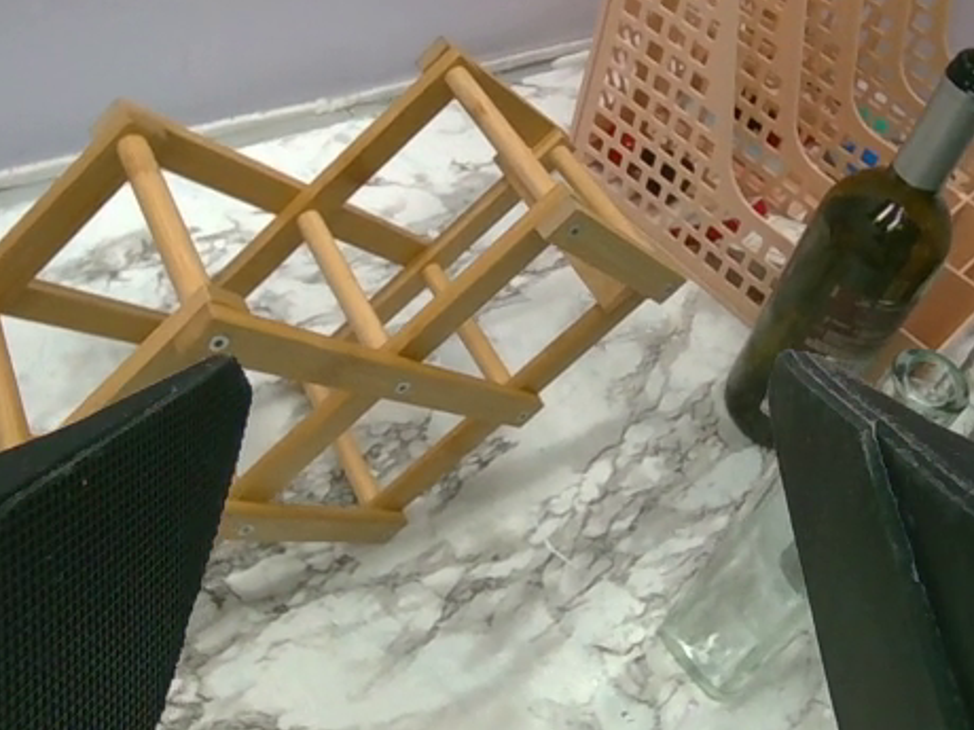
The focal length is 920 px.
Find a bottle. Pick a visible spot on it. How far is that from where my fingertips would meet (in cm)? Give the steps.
Where the fingertips would meet: at (505, 375), depth ~ 14.9 cm
Bottle: at (875, 242), depth ~ 48.1 cm
Forward = object depth - fingertip depth = 48.1 - 14.9 = 33.2 cm
Right of the fingertips ~ 17.8 cm
Down from the fingertips ~ -2.7 cm
Total distance = sqrt(forward**2 + right**2 + down**2) = sqrt(33.2**2 + 17.8**2 + (-2.7)**2) = 37.8 cm
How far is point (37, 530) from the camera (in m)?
0.09
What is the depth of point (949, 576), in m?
0.09
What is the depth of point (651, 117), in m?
0.67
